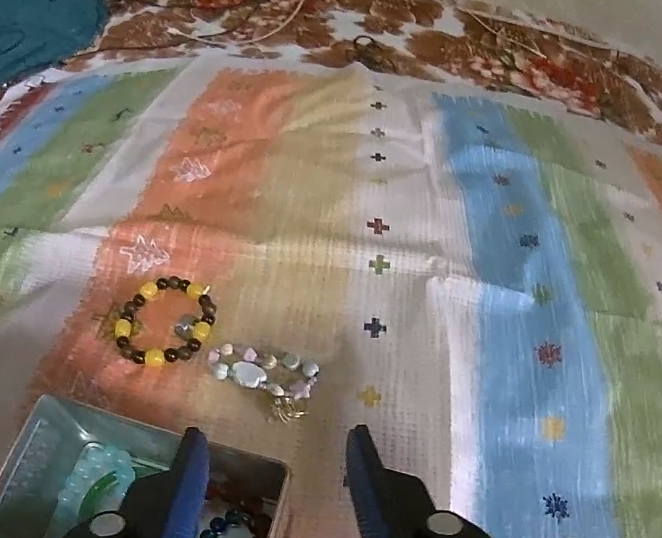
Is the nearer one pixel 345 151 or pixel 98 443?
pixel 98 443

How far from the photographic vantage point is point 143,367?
280mm

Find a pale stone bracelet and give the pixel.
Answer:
(267, 373)

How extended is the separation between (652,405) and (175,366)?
1.231ft

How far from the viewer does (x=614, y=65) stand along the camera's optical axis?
732mm

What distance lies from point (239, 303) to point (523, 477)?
233 mm

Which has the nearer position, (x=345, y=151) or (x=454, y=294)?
(x=454, y=294)

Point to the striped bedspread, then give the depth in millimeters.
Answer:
[525, 311], 330 millimeters

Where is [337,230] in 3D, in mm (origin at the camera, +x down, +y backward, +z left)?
(-33, -377, -6)

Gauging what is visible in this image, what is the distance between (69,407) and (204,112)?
1.358ft

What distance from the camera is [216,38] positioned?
703 millimetres

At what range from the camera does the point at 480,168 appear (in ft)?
1.54

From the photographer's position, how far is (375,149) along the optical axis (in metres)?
0.47

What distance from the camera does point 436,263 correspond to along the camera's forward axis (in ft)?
1.12

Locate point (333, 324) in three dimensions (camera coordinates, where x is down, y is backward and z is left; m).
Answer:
(0.039, -0.313, -0.002)

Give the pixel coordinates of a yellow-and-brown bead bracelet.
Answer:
(164, 322)

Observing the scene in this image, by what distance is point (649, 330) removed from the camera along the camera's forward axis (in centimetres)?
33.7

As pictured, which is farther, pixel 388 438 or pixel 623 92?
pixel 623 92

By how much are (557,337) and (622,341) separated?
7.7 cm

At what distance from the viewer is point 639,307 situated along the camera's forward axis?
0.35 meters
